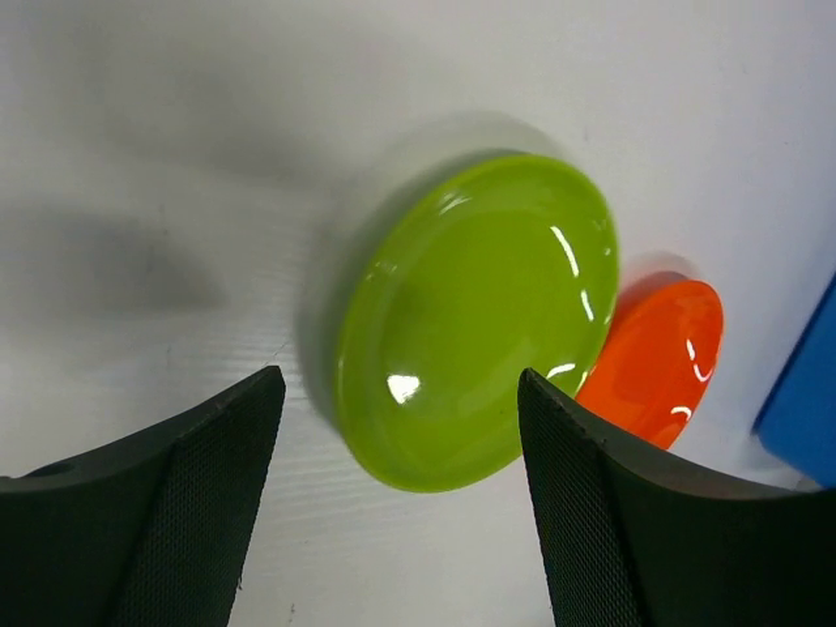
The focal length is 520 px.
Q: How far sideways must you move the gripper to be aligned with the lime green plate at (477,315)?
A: right: 3.1 cm
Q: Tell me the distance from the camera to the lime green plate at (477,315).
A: roughly 21.8 cm
